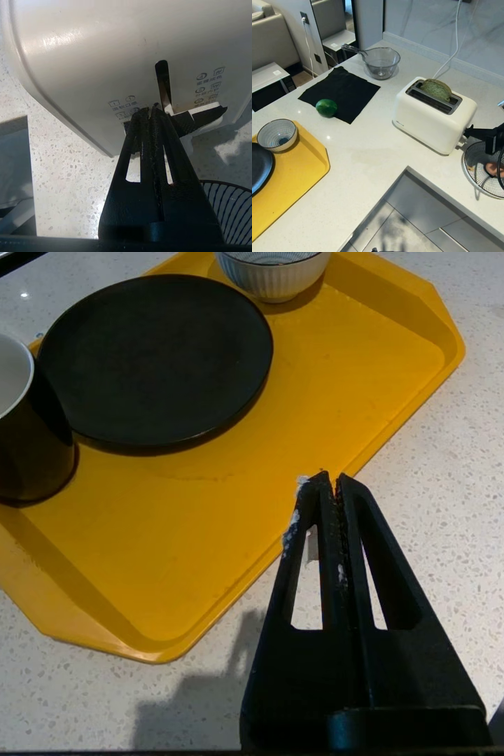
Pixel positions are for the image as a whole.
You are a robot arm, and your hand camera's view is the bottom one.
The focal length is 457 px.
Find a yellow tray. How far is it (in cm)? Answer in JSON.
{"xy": [402, 316], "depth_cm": 43.0}
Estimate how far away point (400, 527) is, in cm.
33.3
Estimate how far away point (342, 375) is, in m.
0.402
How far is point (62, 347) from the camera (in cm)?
39.0
